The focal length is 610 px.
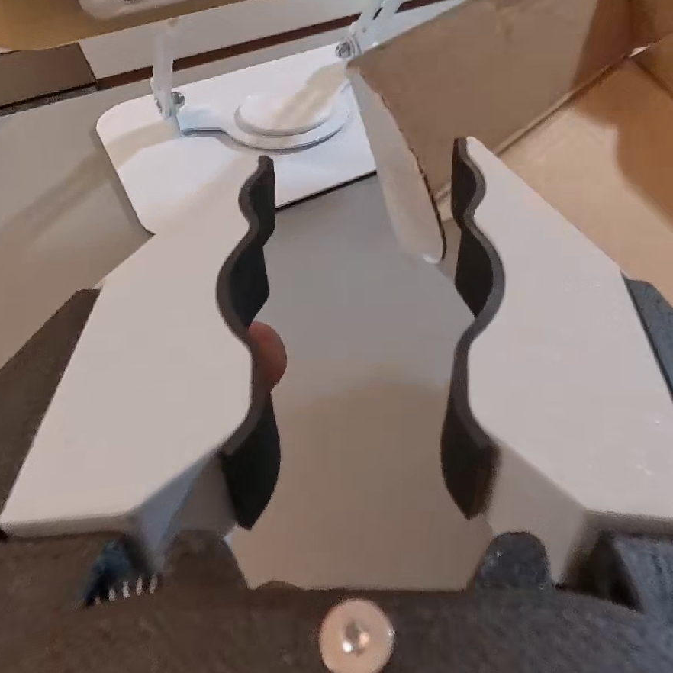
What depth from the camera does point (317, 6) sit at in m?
0.525

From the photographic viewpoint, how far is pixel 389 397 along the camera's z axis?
0.259 meters

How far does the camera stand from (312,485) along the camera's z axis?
9.40 inches

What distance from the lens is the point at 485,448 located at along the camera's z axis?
0.241 ft

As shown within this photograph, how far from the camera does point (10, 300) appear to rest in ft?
1.015

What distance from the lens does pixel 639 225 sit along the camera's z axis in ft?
0.662

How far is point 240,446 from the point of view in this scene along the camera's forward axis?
74 mm

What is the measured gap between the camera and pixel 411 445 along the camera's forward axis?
0.246 m
